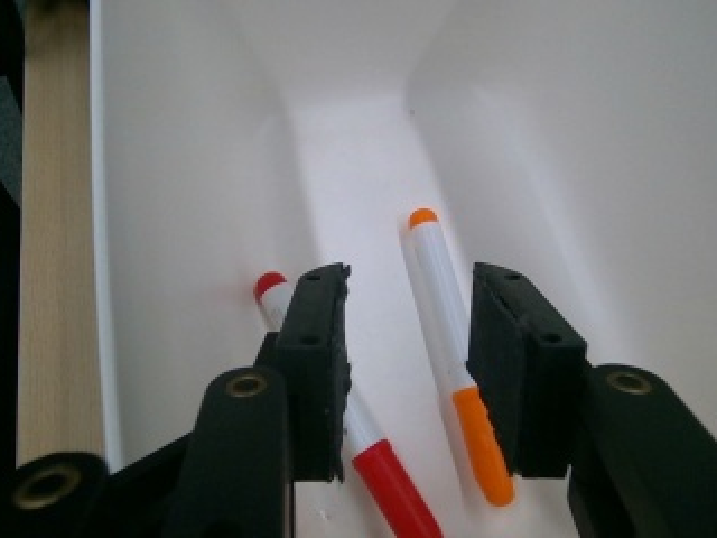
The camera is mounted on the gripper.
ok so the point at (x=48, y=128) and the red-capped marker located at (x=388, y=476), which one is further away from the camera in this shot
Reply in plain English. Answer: Between the point at (x=48, y=128) and the red-capped marker located at (x=388, y=476), the object deeper in the scene is the point at (x=48, y=128).
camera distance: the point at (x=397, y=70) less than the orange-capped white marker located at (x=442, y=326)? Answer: nope
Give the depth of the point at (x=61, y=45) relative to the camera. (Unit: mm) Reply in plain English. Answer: The camera is separated from the point at (x=61, y=45) by 298 mm.
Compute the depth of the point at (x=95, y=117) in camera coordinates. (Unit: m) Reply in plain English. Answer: Seen from the camera, the point at (x=95, y=117) lies at a depth of 0.096 m.
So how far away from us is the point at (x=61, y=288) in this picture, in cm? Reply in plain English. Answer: The distance between the lens and the point at (x=61, y=288) is 23.9 cm.
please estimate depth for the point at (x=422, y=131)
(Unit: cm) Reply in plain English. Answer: The point at (x=422, y=131) sits 27.4 cm from the camera.
